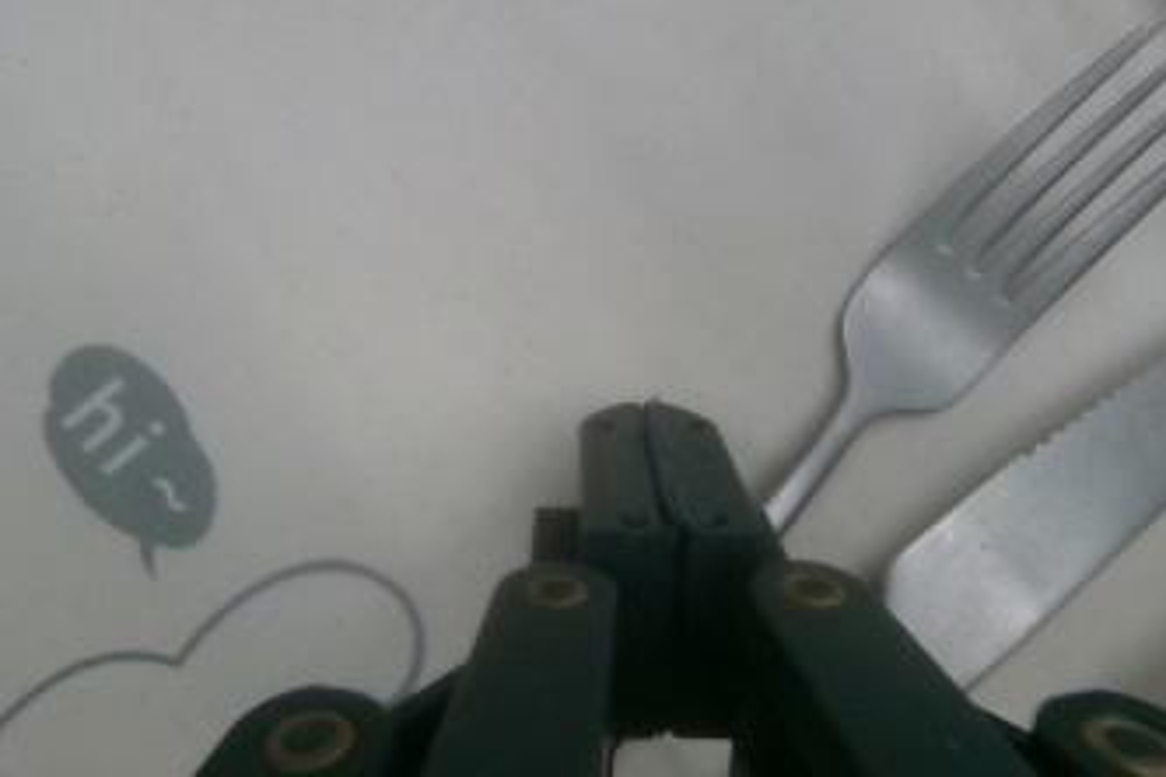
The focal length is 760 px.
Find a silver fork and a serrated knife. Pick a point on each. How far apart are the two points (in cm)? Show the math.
Silver fork: at (954, 271), depth ≈ 12.1 cm
Serrated knife: at (1094, 481), depth ≈ 11.6 cm
Difference in the image plane ≈ 3.8 cm
Depth difference = 12.1 − 11.6 = 0.5 cm
Total distance = √(difference in the image plane² + depth difference²) = √(3.8² + 0.5²) = 3.8 cm
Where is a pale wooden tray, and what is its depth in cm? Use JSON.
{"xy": [358, 204], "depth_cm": 11.6}
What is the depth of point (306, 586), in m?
0.110
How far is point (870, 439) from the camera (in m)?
0.118
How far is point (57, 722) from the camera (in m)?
0.106
